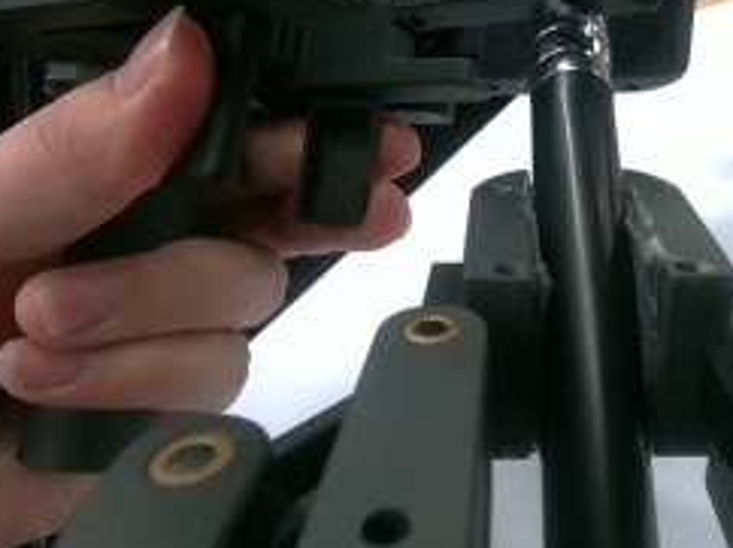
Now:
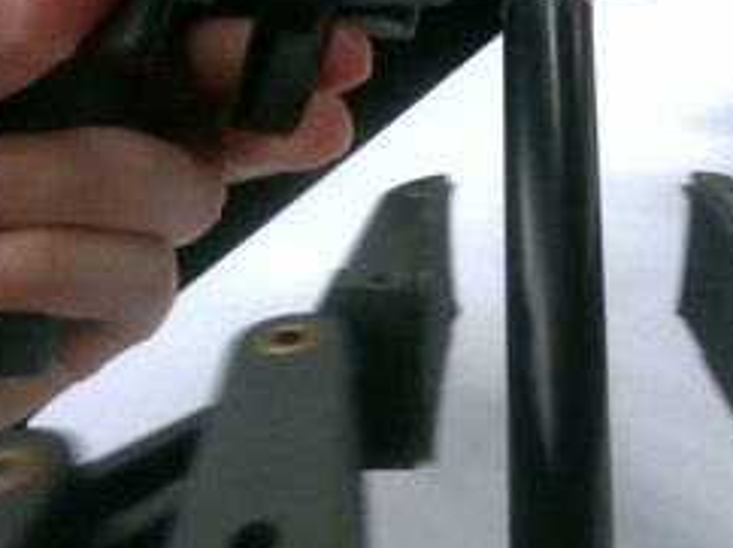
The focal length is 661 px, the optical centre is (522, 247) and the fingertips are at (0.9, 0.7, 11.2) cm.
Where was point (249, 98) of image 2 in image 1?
[311, 194]
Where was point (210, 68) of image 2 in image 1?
[268, 168]
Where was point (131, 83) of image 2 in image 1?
[197, 191]
